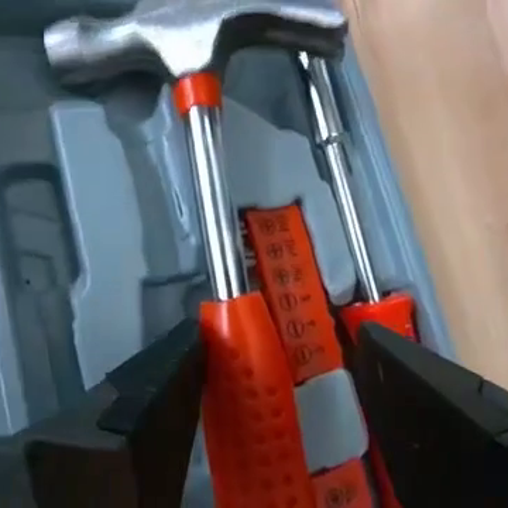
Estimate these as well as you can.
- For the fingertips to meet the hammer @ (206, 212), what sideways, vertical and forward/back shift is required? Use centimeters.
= left 2 / up 3 / forward 1
